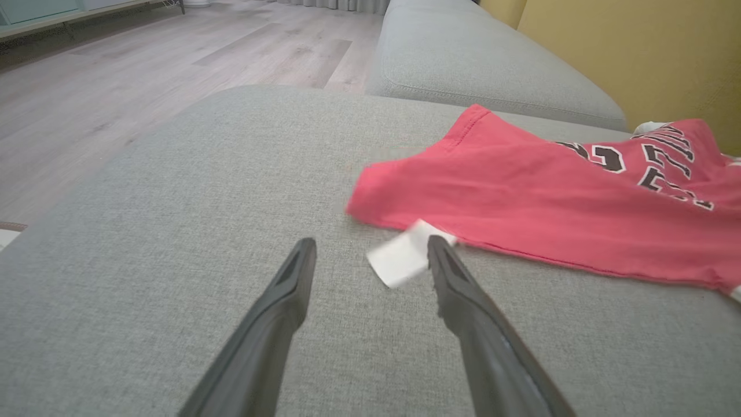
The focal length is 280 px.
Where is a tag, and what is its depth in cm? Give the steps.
Position in the image: (405, 258)
Edges: (401, 232), (425, 270)
Size in the image = √((425 - 401)² + (270 - 232)²) = 45 px
Real size ≈ 3.1 cm
Depth = focal length · real size / size in the image = 280 · 3.1 / 45 = 19.3 cm
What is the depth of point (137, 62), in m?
1.397
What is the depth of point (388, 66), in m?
0.611
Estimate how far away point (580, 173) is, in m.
0.224
